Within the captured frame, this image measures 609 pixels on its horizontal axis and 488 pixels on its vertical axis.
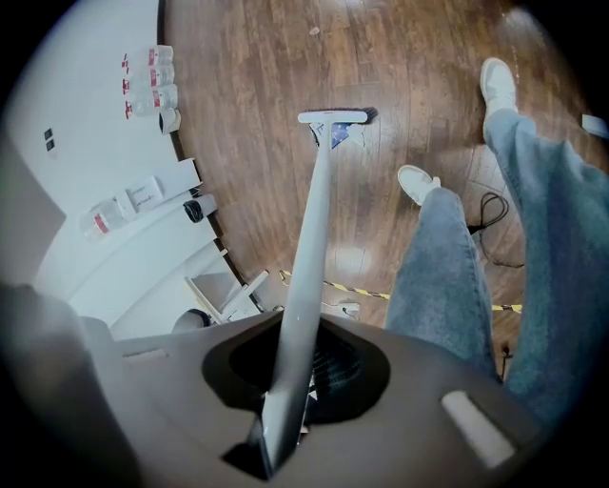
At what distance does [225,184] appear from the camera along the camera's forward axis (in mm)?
1104

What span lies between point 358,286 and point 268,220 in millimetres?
800

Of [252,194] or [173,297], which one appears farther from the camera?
[173,297]

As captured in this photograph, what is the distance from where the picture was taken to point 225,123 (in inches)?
28.46

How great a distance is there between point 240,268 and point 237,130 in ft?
6.54

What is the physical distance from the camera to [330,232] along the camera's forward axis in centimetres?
80.1

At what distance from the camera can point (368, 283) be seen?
86.3 centimetres

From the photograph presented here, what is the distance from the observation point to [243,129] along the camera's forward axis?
2.259 feet

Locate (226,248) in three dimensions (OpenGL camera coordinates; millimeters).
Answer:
(-1135, -111, -2043)

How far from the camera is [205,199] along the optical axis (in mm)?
1294

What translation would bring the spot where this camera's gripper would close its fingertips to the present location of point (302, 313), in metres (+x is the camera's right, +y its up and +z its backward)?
(0.007, 0.005, 0.017)

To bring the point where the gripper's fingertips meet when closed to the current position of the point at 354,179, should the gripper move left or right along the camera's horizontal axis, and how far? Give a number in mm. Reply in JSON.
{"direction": "right", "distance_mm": 230}

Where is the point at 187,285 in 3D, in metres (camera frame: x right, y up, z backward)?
(-1.503, -0.588, -1.570)

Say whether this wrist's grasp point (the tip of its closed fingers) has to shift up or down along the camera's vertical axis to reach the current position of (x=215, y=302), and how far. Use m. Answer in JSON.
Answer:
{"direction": "down", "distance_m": 0.986}

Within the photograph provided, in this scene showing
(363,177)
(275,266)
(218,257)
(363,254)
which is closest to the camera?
(363,177)

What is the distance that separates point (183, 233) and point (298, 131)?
5.411 ft

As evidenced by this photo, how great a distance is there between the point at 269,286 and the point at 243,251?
2.041ft

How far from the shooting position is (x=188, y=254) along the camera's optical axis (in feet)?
4.87

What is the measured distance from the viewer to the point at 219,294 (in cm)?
215.7

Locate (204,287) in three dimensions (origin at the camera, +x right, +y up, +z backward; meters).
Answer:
(-1.495, -0.711, -1.907)

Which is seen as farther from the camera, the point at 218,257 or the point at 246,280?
the point at 246,280

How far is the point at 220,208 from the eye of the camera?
4.641 feet

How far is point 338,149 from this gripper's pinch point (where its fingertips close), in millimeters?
617

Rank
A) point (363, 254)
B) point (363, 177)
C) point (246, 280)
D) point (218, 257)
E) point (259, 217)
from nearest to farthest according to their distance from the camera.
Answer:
point (363, 177) < point (363, 254) < point (259, 217) < point (218, 257) < point (246, 280)

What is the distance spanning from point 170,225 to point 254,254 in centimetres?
102.8

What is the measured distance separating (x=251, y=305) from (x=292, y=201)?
9.654ft

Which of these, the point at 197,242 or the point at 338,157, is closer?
the point at 338,157
